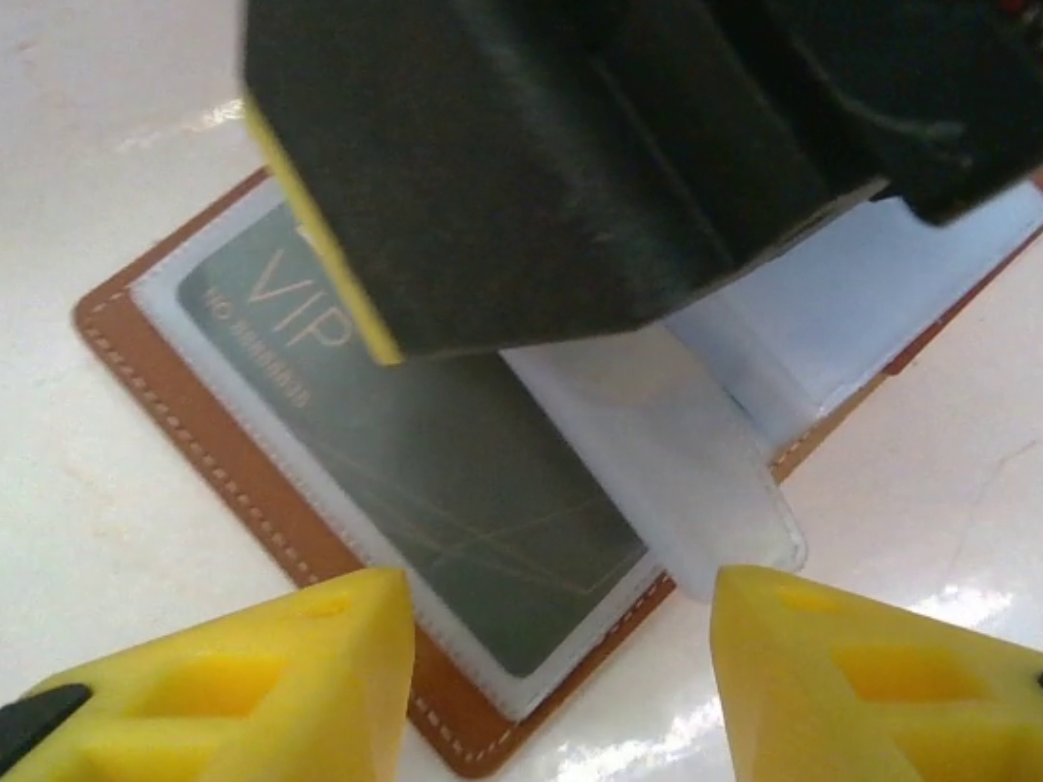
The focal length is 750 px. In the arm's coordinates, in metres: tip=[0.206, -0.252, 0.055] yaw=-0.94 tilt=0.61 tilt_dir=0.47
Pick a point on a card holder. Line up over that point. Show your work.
Card holder: at (141, 368)
Spot straight below the gripper: (541, 559)
Offset right in the picture ≈ -0.070 m
Offset up in the picture ≈ 0.034 m
Picture right, in the arm's axes = (cos(yaw), sin(yaw)) = (cos(-0.94), sin(-0.94)) = (0.590, -0.808)
Picture up, in the arm's axes = (-sin(yaw), cos(yaw)) = (0.808, 0.590)
Move = offset right × picture right + offset up × picture up = -0.070 × (0.590, -0.808) + 0.034 × (0.808, 0.590) = (-0.014, 0.077) m
New position = tip + move = (0.206, -0.252) + (-0.014, 0.077) = (0.192, -0.175) m
Distance to move = √((-0.014)² + 0.077²) = 0.078 m
Already lined up (within 0.02 m)? 0.078 ≥ 0.02, so no
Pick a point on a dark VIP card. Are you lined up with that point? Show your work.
Dark VIP card: at (446, 488)
Spot straight below the gripper: (541, 559)
Offset right in the picture ≈ -0.016 m
Offset up in the picture ≈ 0.013 m
Picture right, in the arm's axes = (cos(yaw), sin(yaw)) = (cos(-0.94), sin(-0.94)) = (0.590, -0.808)
Picture up, in the arm's axes = (-sin(yaw), cos(yaw)) = (0.808, 0.590)
Move = offset right × picture right + offset up × picture up = -0.016 × (0.590, -0.808) + 0.013 × (0.808, 0.590) = (0.001, 0.021) m
New position = tip + move = (0.206, -0.252) + (0.001, 0.021) = (0.207, -0.231) m
Distance to move = √(0.001² + 0.021²) = 0.021 m
Lined up (within 0.02 m)? 0.021 ≥ 0.02, so no
